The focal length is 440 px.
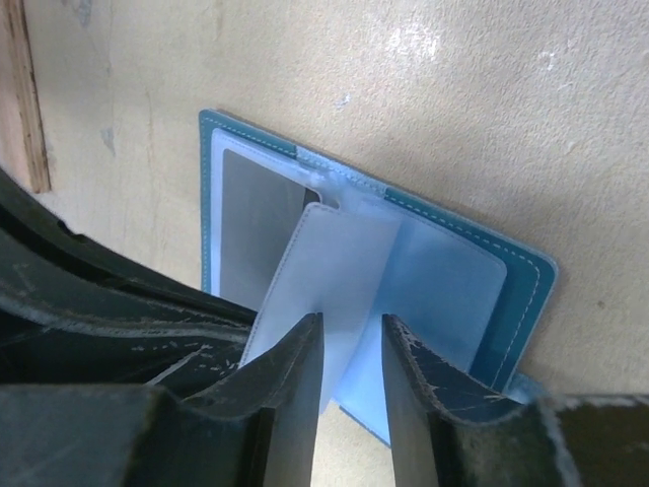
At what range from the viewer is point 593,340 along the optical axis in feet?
0.380

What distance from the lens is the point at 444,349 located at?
14.0 cm

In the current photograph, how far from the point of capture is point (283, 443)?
7.0 centimetres

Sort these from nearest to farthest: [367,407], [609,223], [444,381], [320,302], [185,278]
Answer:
[444,381]
[609,223]
[320,302]
[367,407]
[185,278]

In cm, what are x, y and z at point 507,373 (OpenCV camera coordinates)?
(5.5, 3.9, 12.8)

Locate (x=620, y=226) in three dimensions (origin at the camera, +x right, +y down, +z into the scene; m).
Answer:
(0.074, -0.004, 0.104)

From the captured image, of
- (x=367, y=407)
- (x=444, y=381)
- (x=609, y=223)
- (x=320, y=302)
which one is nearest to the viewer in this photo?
(x=444, y=381)

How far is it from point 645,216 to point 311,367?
89 millimetres

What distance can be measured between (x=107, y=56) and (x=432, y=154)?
20.7cm

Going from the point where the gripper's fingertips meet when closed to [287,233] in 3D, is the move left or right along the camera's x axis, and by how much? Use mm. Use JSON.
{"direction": "left", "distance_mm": 23}

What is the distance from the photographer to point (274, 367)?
0.306ft

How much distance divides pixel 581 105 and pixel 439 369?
0.073m

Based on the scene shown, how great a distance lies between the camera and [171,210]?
0.251 meters

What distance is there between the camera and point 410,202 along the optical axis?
0.140m

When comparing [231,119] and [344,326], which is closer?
[344,326]

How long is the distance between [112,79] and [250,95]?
11.9 centimetres

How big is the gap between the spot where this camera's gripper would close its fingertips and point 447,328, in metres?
0.032

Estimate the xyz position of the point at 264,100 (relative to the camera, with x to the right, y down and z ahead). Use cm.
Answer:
(-2.4, -5.7, 17.8)

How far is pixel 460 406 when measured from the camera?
0.070 m

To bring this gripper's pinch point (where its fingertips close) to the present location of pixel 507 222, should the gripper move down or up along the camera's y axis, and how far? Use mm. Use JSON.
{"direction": "up", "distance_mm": 34}

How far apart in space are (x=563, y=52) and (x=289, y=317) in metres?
0.108

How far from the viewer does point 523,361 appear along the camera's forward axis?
0.432ft

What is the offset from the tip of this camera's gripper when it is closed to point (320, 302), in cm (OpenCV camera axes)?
(-1.0, -0.8, 0.0)

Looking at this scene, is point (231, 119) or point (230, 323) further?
point (231, 119)

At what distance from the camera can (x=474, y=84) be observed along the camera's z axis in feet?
0.394

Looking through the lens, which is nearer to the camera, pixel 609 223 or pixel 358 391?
pixel 609 223
